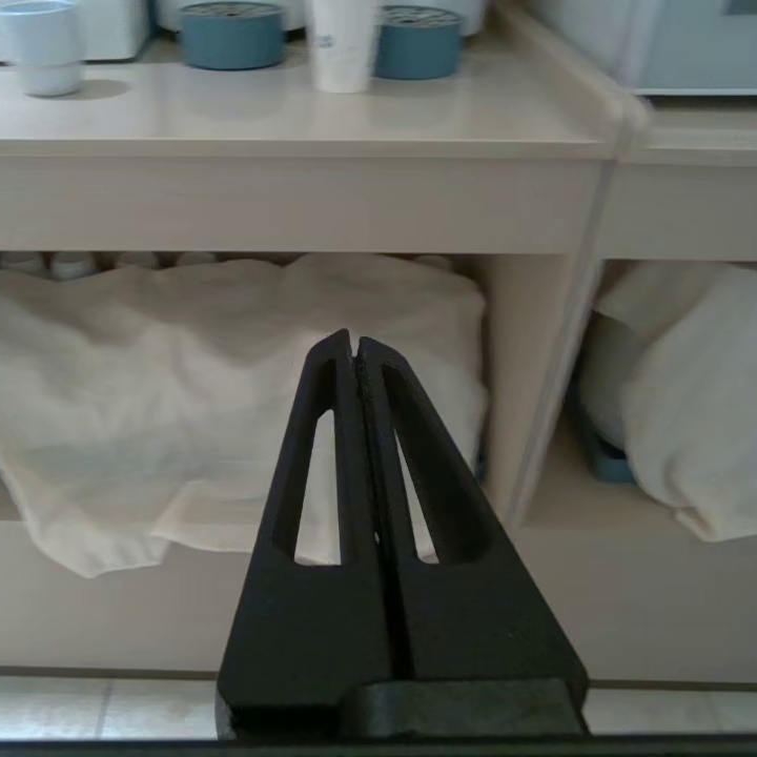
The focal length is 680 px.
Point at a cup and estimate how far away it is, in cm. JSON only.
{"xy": [48, 61], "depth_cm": 64.2}
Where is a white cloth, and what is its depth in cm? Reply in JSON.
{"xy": [123, 369], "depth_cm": 86.0}
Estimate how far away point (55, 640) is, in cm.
104.8
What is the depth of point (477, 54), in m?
0.788
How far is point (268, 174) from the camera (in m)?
0.579
